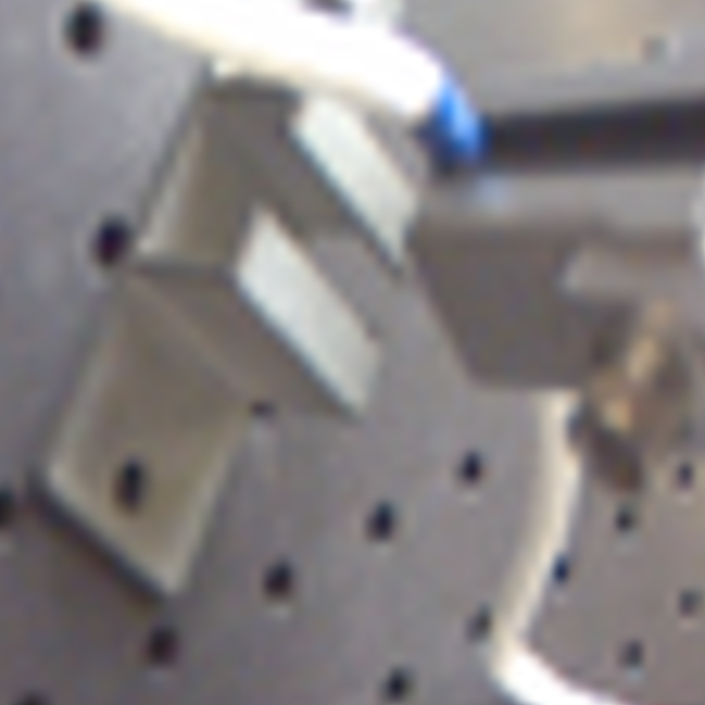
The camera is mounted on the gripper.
(1) From the camera, how far is the spot at pixel (459, 585) in metres? Reply in plain English.
Solution: 0.253 m from the camera.
(2) What depth does the camera see the spot at pixel (270, 585) at in metres? Reply in plain English.
Solution: 0.227 m or so.
(3) Tell me how far into the scene the spot at pixel (459, 509) sits, measured from the camera. Report lengths in metres. Reply in plain English.
Solution: It's roughly 0.252 m from the lens.
(4) Depth reading at the spot at pixel (195, 371) in metres? Reply in plain English.
Solution: Roughly 0.203 m.
